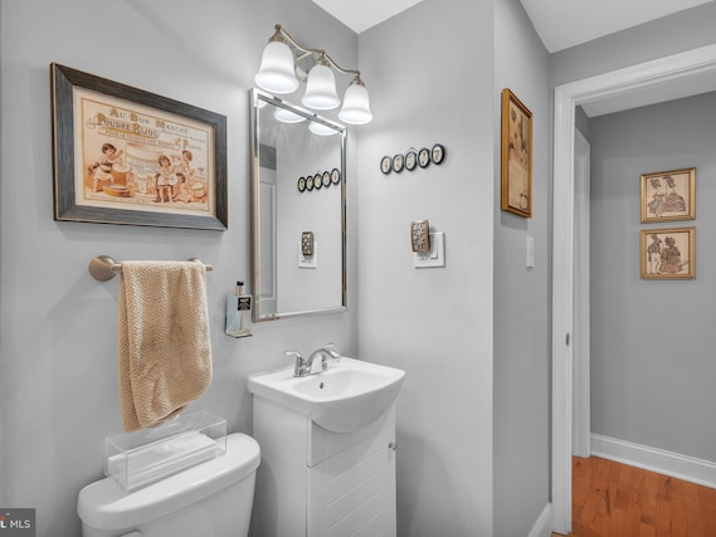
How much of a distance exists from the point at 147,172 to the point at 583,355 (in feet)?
9.62

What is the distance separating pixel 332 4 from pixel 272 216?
0.98 m

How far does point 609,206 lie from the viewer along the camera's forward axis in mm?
2740

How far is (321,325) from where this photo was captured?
1.70 meters

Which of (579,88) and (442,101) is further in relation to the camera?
(579,88)

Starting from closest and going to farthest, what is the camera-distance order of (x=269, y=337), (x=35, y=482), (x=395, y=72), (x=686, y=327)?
(x=35, y=482) → (x=269, y=337) → (x=395, y=72) → (x=686, y=327)

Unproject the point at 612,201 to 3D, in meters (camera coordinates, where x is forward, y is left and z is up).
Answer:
(2.73, -1.78, 0.47)

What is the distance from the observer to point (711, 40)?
1.63 metres

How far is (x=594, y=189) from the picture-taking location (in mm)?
2799

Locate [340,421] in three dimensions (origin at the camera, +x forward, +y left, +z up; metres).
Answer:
(1.21, 0.06, -0.48)

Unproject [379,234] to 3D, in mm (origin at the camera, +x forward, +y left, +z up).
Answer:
(1799, -97, 158)

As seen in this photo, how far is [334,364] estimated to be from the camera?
5.40 feet

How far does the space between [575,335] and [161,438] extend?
2674 millimetres

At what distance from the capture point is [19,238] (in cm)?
89

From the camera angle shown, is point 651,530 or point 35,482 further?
point 651,530

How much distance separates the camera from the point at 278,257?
1.51 meters

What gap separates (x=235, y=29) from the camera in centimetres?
135

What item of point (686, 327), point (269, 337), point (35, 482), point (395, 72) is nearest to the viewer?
point (35, 482)

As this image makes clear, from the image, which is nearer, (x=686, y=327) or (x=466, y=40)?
(x=466, y=40)

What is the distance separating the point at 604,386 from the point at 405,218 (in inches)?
84.9

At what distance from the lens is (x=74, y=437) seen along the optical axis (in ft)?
3.23

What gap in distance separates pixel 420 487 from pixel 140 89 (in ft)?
5.87

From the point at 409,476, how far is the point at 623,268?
82.6 inches
